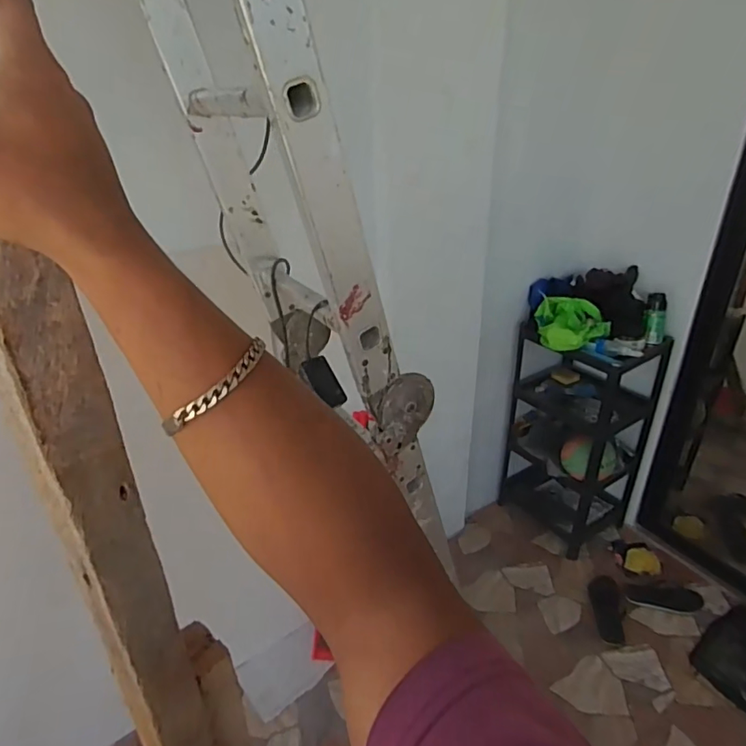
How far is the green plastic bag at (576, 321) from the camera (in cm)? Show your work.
Edge pixels: (536, 324), (610, 324)
Physical size ~ 24.5 cm
Size in pixels = 610 - 536 = 74 px
Focal length ~ 510 px
Depth = focal length * physical size / size in pixels = 510 * 24.5 / 74 = 168.9 cm
